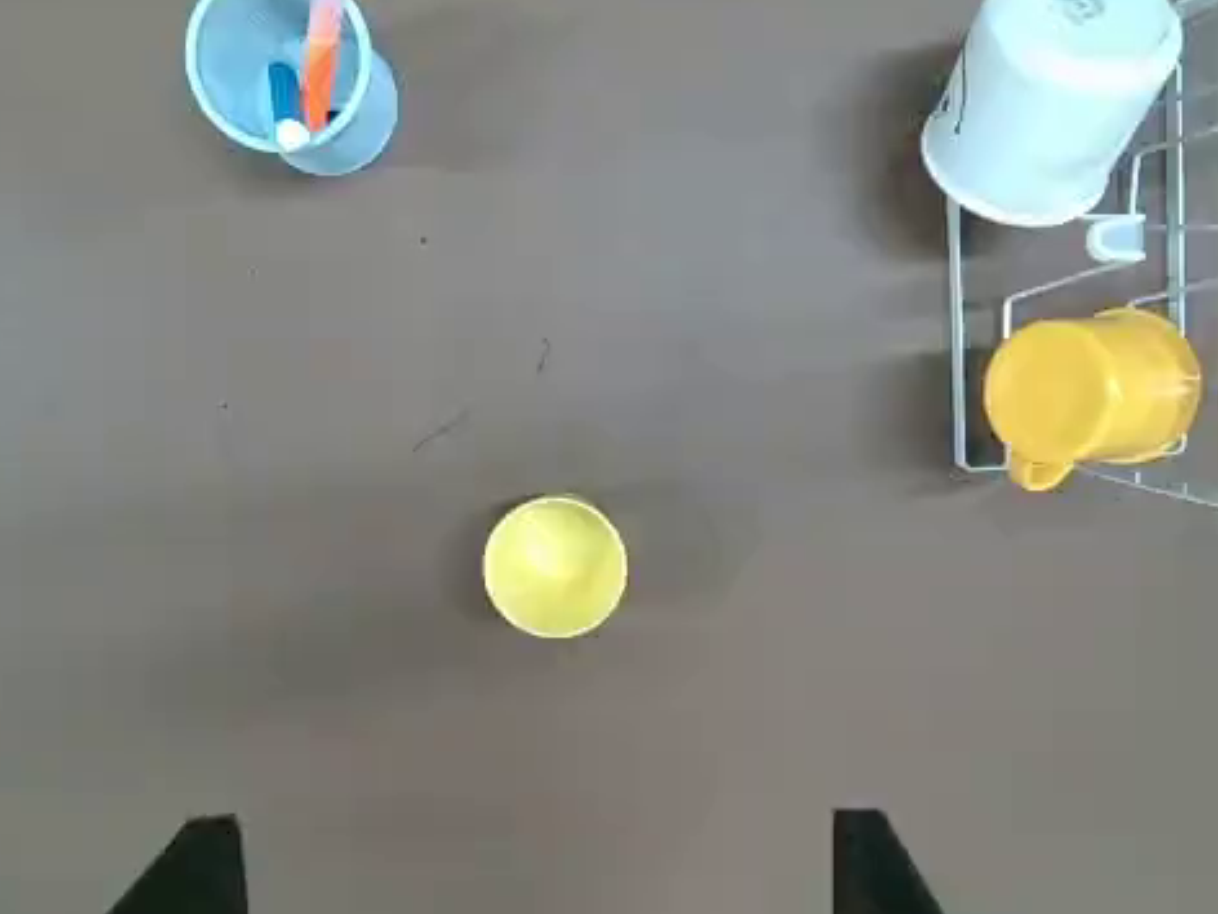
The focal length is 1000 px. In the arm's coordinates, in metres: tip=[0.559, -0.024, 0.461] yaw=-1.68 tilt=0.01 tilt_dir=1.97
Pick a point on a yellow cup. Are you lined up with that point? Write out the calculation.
Yellow cup: at (553, 566)
Spot straight below the gripper: (598, 466)
Gap right in the picture ~ -0.027 m
Gap up in the picture ~ -0.058 m
Picture right, in the arm's axes = (cos(yaw), sin(yaw)) = (cos(-1.68), sin(-1.68)) = (-0.109, -0.994)
Picture up, in the arm's axes = (-sin(yaw), cos(yaw)) = (0.994, -0.109)
Move = gap right * picture right + gap up * picture up = -0.027 * (-0.109, -0.994) + (-0.058) * (0.994, -0.109) = (-0.055, 0.033) m
Target = tip + move = (0.559, -0.024) + (-0.055, 0.033) = (0.504, 0.009) m
Length of the move = sqrt((-0.055)**2 + 0.033**2) = 0.064 m
Lined up (within 0.02 m)? 0.064 >= 0.02, so no
